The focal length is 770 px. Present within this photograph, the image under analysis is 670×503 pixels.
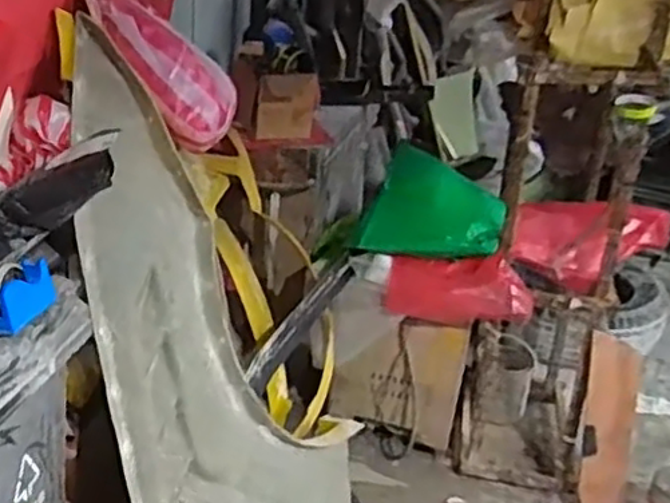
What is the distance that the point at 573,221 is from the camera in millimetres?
2545

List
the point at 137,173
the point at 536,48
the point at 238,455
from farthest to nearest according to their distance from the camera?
the point at 536,48, the point at 238,455, the point at 137,173

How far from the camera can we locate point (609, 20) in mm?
1959

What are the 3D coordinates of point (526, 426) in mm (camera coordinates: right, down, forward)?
(611, 593, 2871)

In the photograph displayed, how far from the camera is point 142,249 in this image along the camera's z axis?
1496 millimetres

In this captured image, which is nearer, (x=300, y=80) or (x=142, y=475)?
(x=142, y=475)

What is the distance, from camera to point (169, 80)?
1766 mm

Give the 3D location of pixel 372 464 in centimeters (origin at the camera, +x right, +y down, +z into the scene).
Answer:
(9.7, 65.6, 247.7)

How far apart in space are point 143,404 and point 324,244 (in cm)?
117.0

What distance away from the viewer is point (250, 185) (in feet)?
7.902

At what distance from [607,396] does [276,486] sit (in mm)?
985

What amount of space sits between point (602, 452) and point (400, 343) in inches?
22.77

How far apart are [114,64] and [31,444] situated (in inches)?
30.85

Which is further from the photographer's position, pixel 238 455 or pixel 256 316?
pixel 256 316

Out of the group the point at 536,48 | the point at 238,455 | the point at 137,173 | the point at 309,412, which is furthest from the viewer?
the point at 309,412

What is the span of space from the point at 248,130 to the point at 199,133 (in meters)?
0.544

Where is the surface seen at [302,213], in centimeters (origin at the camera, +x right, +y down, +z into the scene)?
(-11.2, -11.9, 246.8)

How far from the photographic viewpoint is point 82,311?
4.696ft

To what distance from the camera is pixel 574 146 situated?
8.460 ft

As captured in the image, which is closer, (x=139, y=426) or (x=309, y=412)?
(x=139, y=426)

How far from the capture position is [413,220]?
2.259 meters

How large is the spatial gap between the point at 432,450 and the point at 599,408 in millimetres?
498

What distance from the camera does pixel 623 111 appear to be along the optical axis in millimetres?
1984
